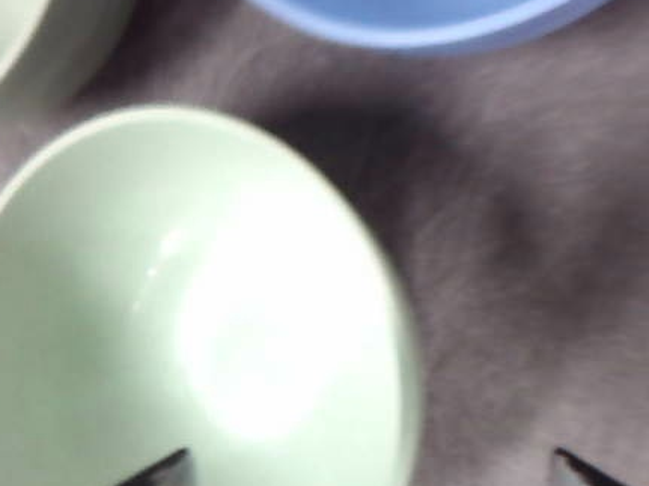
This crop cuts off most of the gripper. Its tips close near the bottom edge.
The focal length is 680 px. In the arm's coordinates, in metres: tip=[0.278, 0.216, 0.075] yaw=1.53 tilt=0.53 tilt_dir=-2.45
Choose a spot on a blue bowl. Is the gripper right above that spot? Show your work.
Blue bowl: pixel (467, 2)
Where the gripper would land: (399, 454)
Offset right in the image ≈ 0.005 m
Offset up in the image ≈ 0.117 m
Image right, in the arm's axes = (cos(yaw), sin(yaw)) = (cos(1.53), sin(1.53)) = (0.041, 0.999)
Image up, in the arm's axes = (-sin(yaw), cos(yaw)) = (-0.999, 0.041)
Move = offset right * image right + offset up * image up = 0.005 * (0.041, 0.999) + 0.117 * (-0.999, 0.041) = (-0.117, 0.010) m
Target = tip + move = (0.278, 0.216) + (-0.117, 0.010) = (0.161, 0.226) m
Length of the move = sqrt((-0.117)^2 + 0.010^2) = 0.117 m
Lined up (within 0.02 m)? 0.117 >= 0.02, so no
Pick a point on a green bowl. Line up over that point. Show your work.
Green bowl: pixel (172, 288)
Where the gripper would land: (399, 454)
Offset right in the image ≈ -0.093 m
Offset up in the image ≈ 0.042 m
Image right, in the arm's axes = (cos(yaw), sin(yaw)) = (cos(1.53), sin(1.53)) = (0.041, 0.999)
Image up, in the arm's axes = (-sin(yaw), cos(yaw)) = (-0.999, 0.041)
Move = offset right * image right + offset up * image up = -0.093 * (0.041, 0.999) + 0.042 * (-0.999, 0.041) = (-0.046, -0.091) m
Target = tip + move = (0.278, 0.216) + (-0.046, -0.091) = (0.232, 0.125) m
Length of the move = sqrt((-0.046)^2 + (-0.091)^2) = 0.102 m
Lined up to begin with (within 0.02 m)? 0.102 >= 0.02, so no
